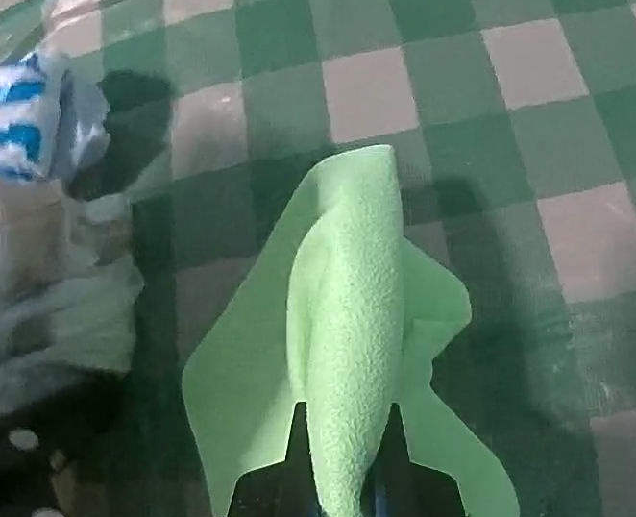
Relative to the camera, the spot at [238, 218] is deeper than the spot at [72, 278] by 3.3 cm.
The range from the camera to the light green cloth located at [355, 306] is 10.7 cm.
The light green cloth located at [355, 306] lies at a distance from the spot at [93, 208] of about 11.1 cm.
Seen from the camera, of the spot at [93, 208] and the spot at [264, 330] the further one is the spot at [93, 208].
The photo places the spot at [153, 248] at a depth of 20.0 cm.
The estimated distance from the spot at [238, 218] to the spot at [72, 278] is 5.9 cm.
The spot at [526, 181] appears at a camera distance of 17.6 cm.
